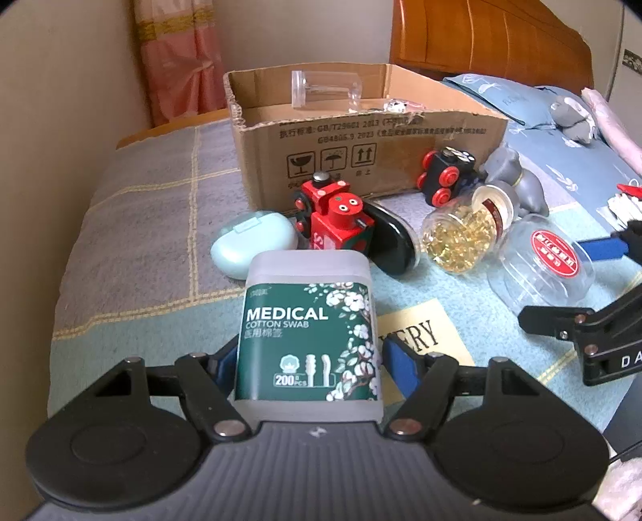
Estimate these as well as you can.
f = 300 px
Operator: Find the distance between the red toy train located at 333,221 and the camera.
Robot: 16.8 cm
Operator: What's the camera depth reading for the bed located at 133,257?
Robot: 19.8 cm
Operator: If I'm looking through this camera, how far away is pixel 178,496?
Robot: 3.7 cm
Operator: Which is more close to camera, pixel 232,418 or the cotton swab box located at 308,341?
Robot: Pixel 232,418
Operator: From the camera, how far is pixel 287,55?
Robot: 94.3 cm
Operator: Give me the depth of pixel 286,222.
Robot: 19.4 cm
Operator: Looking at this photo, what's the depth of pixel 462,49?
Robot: 89.3 cm
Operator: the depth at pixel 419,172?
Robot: 23.5 cm
